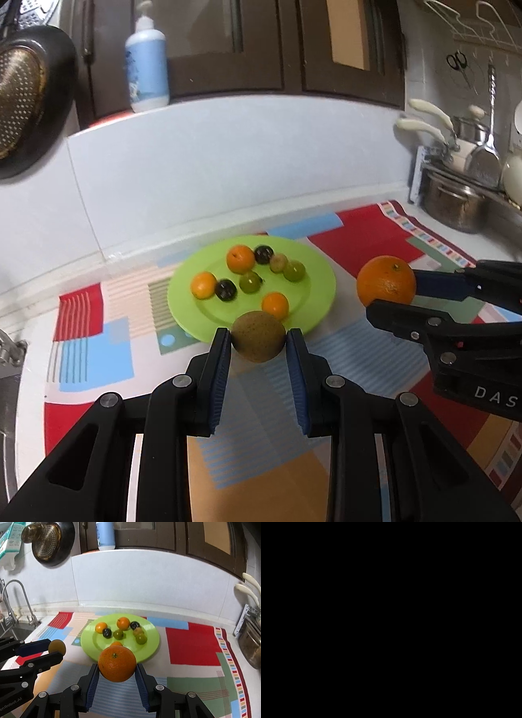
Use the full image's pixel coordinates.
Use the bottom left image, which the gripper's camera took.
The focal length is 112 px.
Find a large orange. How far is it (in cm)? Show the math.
Position in the image: (117, 665)
Edge pixels: (105, 648), (128, 679)
Size in pixels = √((128 − 105)² + (679 − 648)²) = 39 px
Actual size ≈ 3.9 cm
Distance = focal length × actual size / size in pixels = 112 × 3.9 / 39 = 11.2 cm
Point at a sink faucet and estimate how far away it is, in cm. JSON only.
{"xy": [33, 619], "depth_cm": 41.5}
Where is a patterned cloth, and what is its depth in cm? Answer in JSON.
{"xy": [193, 645], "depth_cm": 28.1}
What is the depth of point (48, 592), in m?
0.424
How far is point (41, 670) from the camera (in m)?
0.102
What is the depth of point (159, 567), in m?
0.282
